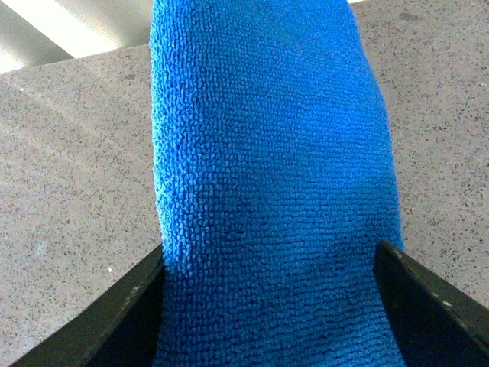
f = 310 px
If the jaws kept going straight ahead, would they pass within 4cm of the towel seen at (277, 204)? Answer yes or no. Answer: Yes.
